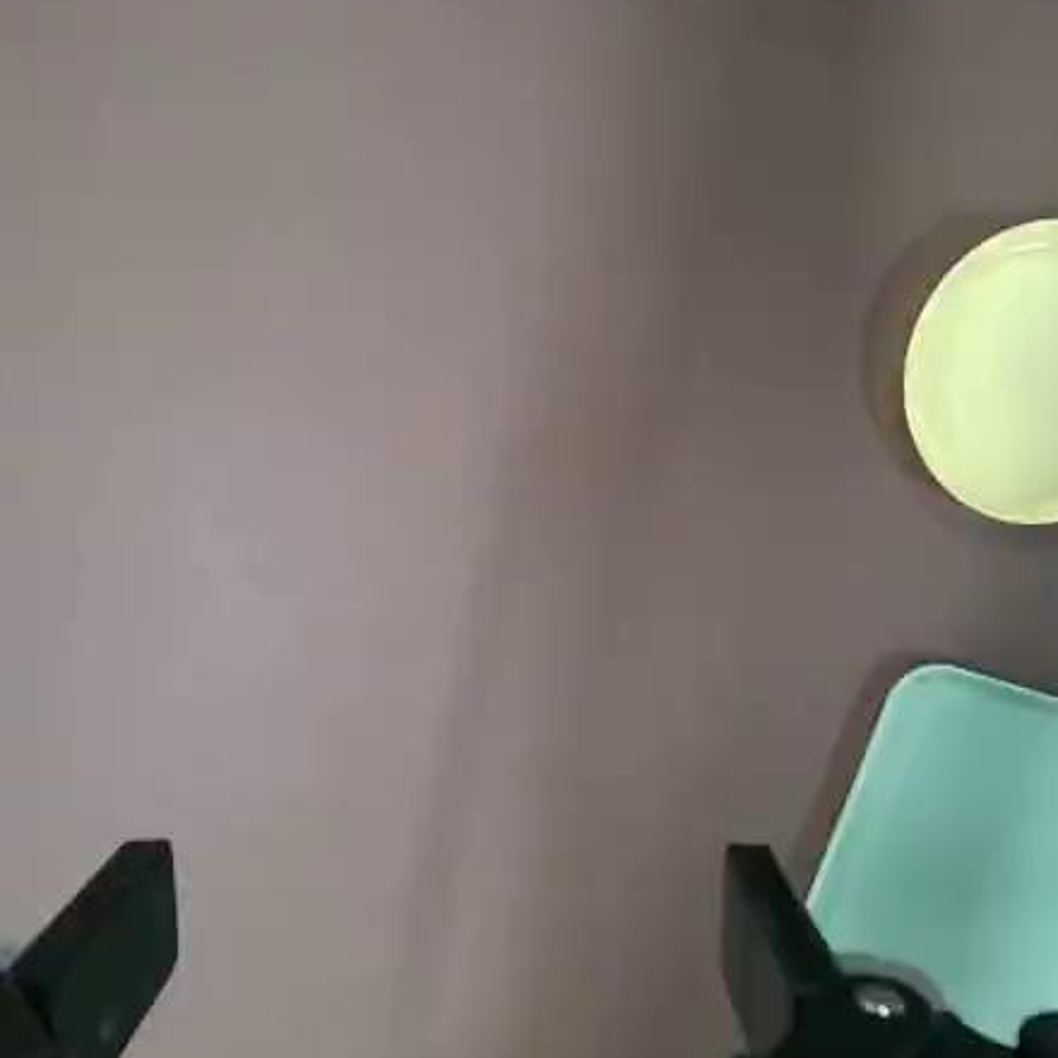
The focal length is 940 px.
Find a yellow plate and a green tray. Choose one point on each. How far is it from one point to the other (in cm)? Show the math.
Yellow plate: at (1047, 352), depth ≈ 58.7 cm
Green tray: at (1037, 850), depth ≈ 64.5 cm
Difference across the image ≈ 33.6 cm
Depth difference = 64.5 - 58.7 = 5.8 cm
Straight-line distance = √(difference across the image² + depth difference²) = √(33.6² + 5.8²) = 34.1 cm
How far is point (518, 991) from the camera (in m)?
0.64
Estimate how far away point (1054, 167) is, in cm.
57.0
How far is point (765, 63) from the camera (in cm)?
55.0
